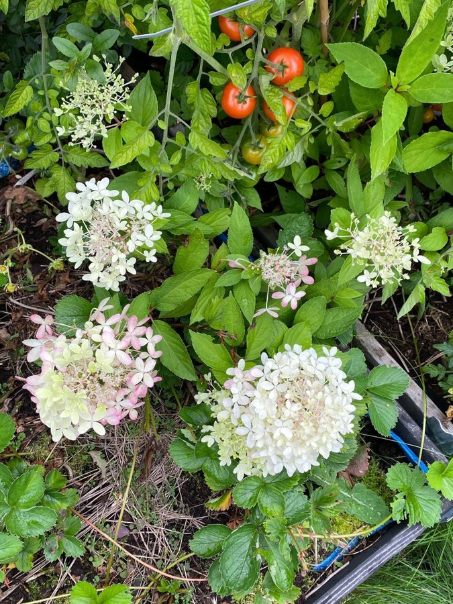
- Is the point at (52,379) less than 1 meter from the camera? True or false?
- True.
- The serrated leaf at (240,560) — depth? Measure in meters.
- ~0.664 meters.
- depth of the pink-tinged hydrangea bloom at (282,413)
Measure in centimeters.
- ~58.7 centimeters.
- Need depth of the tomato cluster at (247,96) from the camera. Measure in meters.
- ~0.693 meters.
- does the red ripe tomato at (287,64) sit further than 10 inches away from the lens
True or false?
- True.
